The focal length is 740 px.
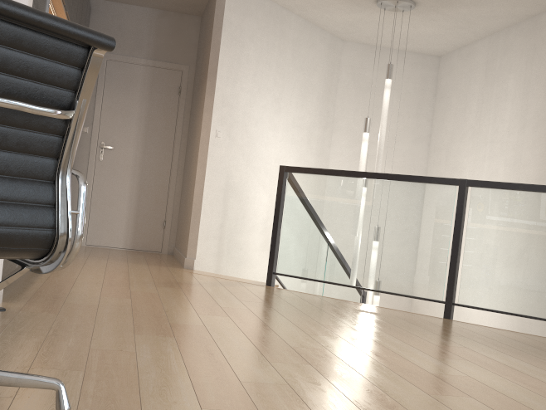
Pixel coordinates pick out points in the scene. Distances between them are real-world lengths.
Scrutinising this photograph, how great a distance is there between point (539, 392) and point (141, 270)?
3.77 m

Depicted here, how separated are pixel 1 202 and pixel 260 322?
2.49 m

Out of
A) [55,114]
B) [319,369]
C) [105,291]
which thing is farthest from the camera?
[105,291]

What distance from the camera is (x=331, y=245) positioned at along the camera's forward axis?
5789mm

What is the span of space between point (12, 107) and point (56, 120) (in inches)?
7.3

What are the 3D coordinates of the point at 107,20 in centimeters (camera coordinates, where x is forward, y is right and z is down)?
(811, -182, -202)

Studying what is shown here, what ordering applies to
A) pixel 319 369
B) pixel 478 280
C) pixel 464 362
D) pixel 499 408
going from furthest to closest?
pixel 478 280, pixel 464 362, pixel 319 369, pixel 499 408

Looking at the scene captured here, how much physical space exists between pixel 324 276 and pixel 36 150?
4206 millimetres

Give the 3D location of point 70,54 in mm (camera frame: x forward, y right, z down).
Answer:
(1741, -476, -355)

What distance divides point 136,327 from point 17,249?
1749 millimetres

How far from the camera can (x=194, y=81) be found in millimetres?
8208

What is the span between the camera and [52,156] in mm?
1819

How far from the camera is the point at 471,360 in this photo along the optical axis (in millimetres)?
3608

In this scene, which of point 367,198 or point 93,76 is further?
point 367,198

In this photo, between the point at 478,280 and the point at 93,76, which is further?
the point at 478,280

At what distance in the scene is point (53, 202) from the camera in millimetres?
1836

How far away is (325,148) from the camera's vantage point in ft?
28.0

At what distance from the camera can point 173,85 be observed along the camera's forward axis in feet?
27.1

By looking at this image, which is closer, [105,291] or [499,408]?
[499,408]

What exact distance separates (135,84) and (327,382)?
237 inches

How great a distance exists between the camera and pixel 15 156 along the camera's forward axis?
173 cm

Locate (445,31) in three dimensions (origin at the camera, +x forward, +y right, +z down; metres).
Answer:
(7.77, 1.81, -1.82)

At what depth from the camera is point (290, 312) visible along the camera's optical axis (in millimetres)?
4602
